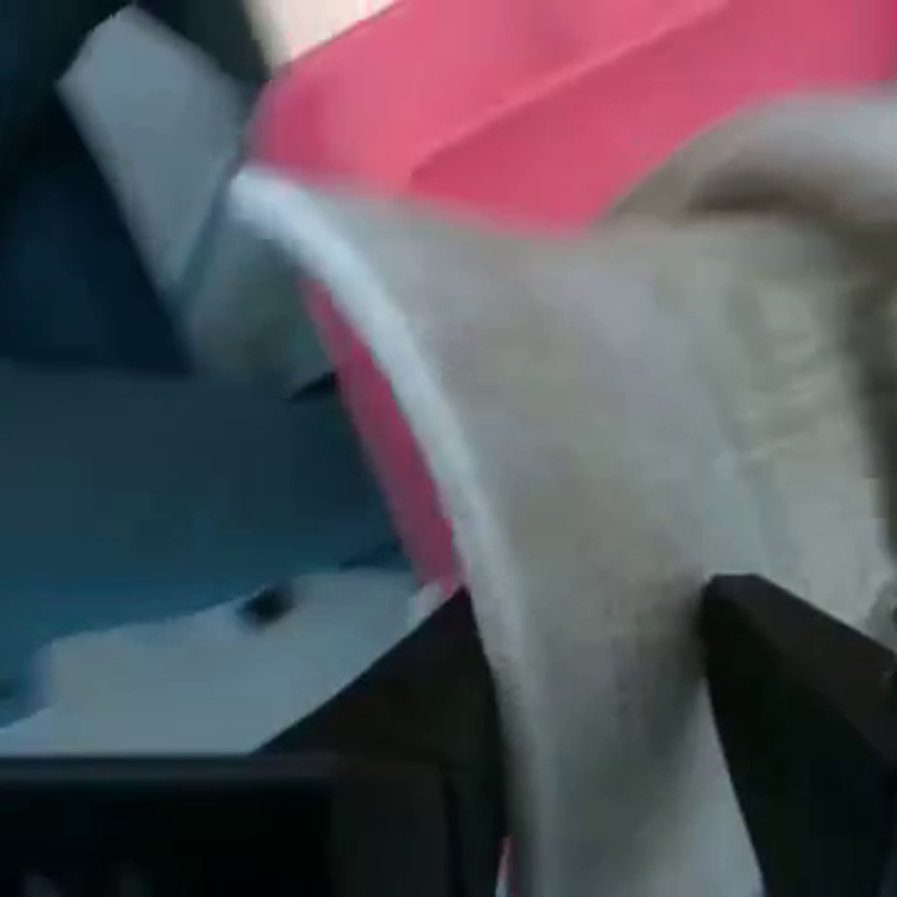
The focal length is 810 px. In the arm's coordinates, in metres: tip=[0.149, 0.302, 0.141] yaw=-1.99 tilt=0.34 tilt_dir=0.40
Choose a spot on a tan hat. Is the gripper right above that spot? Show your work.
Tan hat: at (591, 723)
Going straight down, the gripper lands at: (615, 591)
Error right in the picture ≈ 0.002 m
Error up in the picture ≈ -0.005 m
Picture right, in the arm's axes = (cos(yaw), sin(yaw)) = (cos(-1.99), sin(-1.99)) = (-0.407, -0.913)
Picture up, in the arm's axes = (-sin(yaw), cos(yaw)) = (0.913, -0.407)
Move = error right × picture right + error up × picture up = 0.002 × (-0.407, -0.913) + (-0.005) × (0.913, -0.407) = (-0.005, 0.000) m
New position = tip + move = (0.149, 0.302) + (-0.005, 0.000) = (0.144, 0.302) m
Distance to move = √((-0.005)² + 0.000²) = 0.005 m
Lined up (within 0.02 m)? 0.005 < 0.02, so yes
